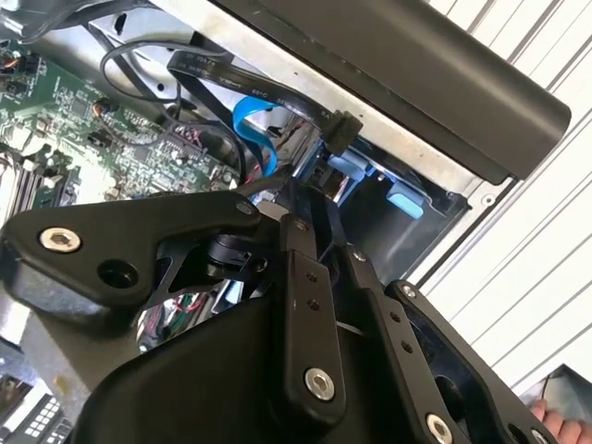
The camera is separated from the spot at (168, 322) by 29.9 cm.
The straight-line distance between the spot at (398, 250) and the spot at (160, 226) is 13.8 cm.
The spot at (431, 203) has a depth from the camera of 16.3 cm.
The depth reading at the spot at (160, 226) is 8.8 cm.
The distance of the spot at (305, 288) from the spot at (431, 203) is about 9.7 cm.
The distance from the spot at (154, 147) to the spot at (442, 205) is 23.8 cm.
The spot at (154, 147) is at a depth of 30.4 cm.
